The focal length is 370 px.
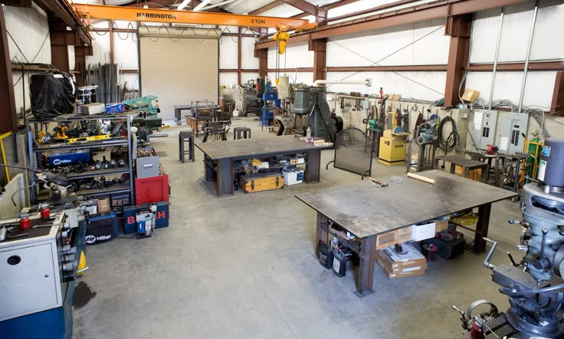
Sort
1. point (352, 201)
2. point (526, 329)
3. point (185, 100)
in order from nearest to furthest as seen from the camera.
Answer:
1. point (526, 329)
2. point (352, 201)
3. point (185, 100)

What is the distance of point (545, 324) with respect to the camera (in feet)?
4.97

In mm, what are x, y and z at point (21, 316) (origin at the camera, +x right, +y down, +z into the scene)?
(-1499, 843, 2129)

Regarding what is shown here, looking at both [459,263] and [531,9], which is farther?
[531,9]

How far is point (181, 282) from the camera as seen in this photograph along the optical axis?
11.4ft

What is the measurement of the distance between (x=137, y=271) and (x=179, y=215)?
1479 mm

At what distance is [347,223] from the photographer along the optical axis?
123 inches

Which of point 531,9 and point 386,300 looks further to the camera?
point 531,9

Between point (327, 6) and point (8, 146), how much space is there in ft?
31.0

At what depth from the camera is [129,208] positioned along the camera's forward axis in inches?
174

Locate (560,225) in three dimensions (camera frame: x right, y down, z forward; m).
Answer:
(1.23, 0.25, 1.64)

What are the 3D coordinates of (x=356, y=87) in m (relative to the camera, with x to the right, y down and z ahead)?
(2.12, -2.31, 10.50)

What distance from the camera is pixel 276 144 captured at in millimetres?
6531

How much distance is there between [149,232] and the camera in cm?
440

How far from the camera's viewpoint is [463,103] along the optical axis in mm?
7191

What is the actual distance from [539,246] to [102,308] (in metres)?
3.09

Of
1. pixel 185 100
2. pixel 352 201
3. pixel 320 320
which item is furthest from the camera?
pixel 185 100

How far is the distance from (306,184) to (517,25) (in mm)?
4480

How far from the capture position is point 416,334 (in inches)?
111

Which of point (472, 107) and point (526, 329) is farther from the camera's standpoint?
point (472, 107)

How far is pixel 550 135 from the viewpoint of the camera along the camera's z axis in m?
5.88

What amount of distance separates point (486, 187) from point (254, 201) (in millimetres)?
3129

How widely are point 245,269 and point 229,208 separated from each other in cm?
176
